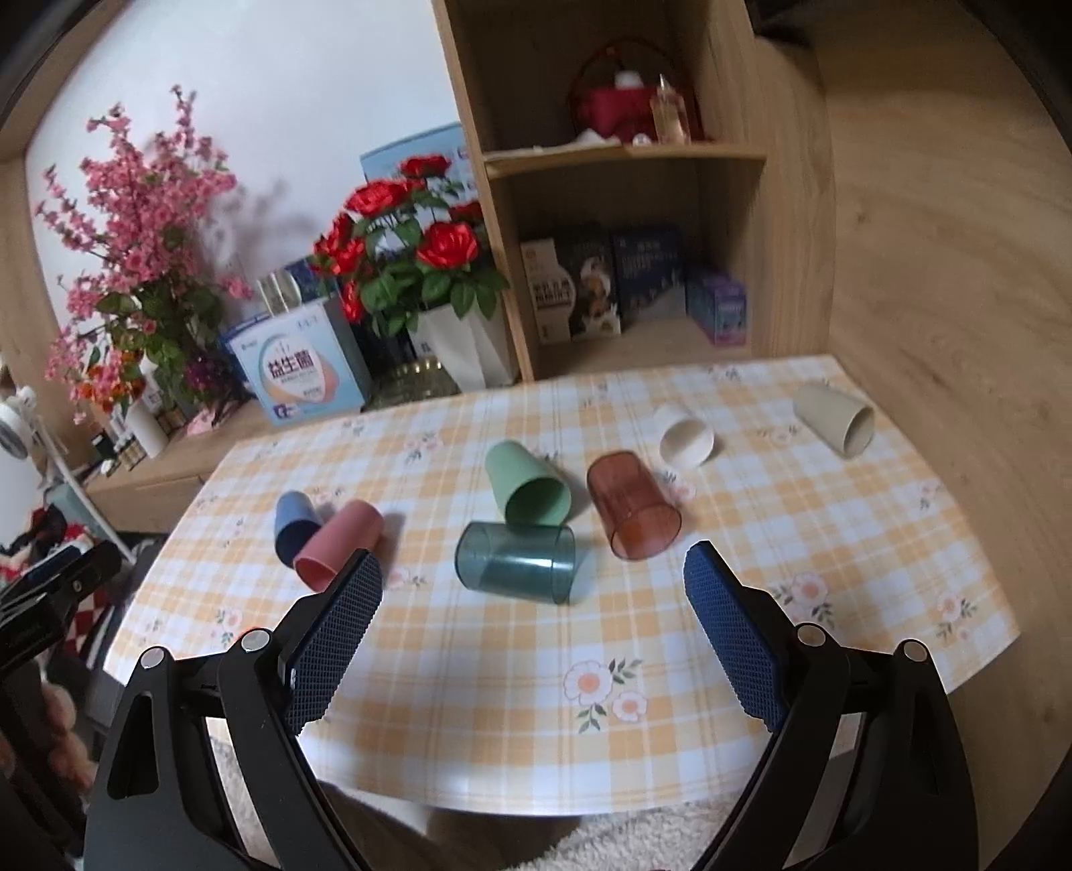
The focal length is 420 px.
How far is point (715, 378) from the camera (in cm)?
58.9
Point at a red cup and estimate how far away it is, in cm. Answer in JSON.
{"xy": [642, 524], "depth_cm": 34.6}
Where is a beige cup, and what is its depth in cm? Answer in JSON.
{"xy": [835, 415], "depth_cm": 38.8}
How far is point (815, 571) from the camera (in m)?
0.303
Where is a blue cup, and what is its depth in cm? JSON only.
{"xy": [295, 515], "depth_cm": 41.0}
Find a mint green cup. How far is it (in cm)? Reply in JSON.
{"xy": [515, 479], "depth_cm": 39.1}
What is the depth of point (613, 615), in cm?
32.8
